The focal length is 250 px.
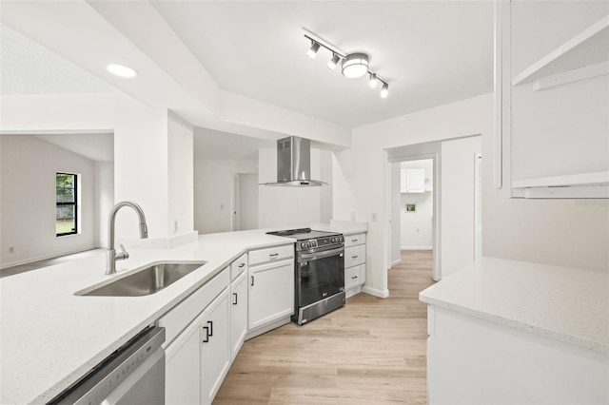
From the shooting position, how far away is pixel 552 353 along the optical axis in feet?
2.71

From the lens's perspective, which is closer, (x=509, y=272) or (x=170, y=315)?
(x=170, y=315)

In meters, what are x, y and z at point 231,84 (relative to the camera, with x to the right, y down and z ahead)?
(-0.66, -1.07, 2.25)

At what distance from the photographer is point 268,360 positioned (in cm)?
202

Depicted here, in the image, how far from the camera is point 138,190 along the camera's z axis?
7.06ft

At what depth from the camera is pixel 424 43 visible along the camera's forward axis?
167 centimetres

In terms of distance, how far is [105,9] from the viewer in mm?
1036

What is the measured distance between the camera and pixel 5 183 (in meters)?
4.92

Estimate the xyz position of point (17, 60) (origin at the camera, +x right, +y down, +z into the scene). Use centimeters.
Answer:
(-215, -107, 187)

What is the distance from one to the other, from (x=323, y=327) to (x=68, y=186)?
7.44 m

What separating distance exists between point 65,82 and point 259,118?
163 centimetres

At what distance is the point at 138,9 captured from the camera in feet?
4.01

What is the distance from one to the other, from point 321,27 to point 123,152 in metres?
1.91

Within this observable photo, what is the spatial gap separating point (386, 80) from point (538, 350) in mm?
2103

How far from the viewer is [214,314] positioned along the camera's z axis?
1.56 meters

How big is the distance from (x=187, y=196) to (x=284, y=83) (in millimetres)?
1409

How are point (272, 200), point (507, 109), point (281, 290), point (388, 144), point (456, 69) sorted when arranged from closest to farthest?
point (507, 109) → point (456, 69) → point (281, 290) → point (388, 144) → point (272, 200)

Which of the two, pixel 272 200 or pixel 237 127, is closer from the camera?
pixel 237 127

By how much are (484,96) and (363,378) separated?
2.81m

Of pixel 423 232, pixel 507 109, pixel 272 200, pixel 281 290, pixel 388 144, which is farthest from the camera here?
pixel 423 232

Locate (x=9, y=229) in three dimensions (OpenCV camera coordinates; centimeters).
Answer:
(-590, 54, 498)

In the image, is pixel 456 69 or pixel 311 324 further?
pixel 311 324

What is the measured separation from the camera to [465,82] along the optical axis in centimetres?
224
